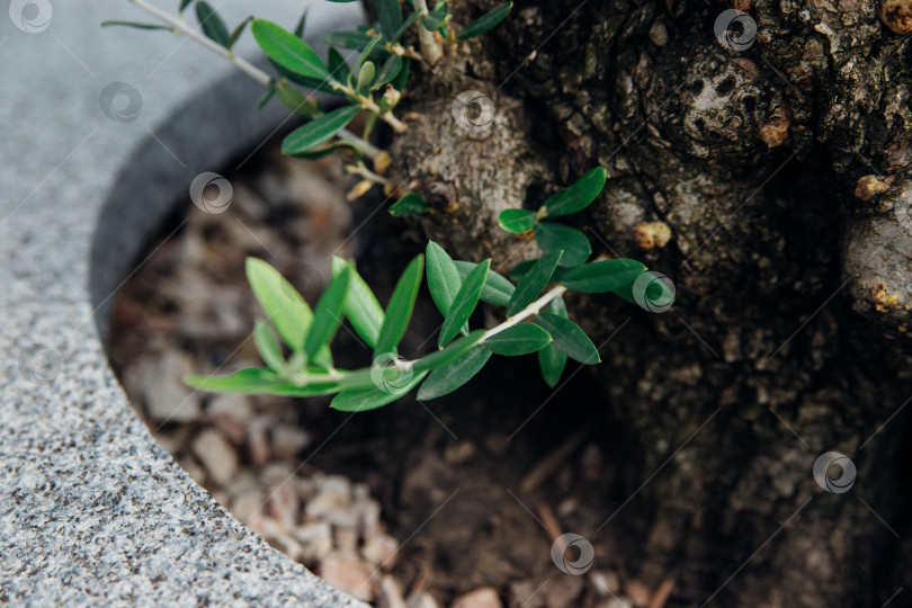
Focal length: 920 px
Straight-line distance, the thin green stem at pixel <527, 311> to the narrow green leaf at pixel <241, 382> (cm)? Leave out the unit.

12.3

Can you tell how far the thin green stem at pixel <527, 311> is from the camera (cm)? Leave out the unit.

37.3

camera to the narrow green leaf at pixel <241, 382> distance pls
I need it in cm. Leave out the unit.

30.5

please estimate depth for the spot at pixel <553, 76>
I need it in cm. Leave out the unit.

44.7

Tell me how far it is between the spot at pixel <553, 76> and the spot at pixel <767, 522>. I need it in cm. Leave out the unit.

26.6

What distance separates the spot at pixel <693, 191> from the camera (cm)? Leave out the unit.

42.7

How far away from the viewer does the spot at pixel <767, 522> sit (cm)? Leave out the unit.

50.2

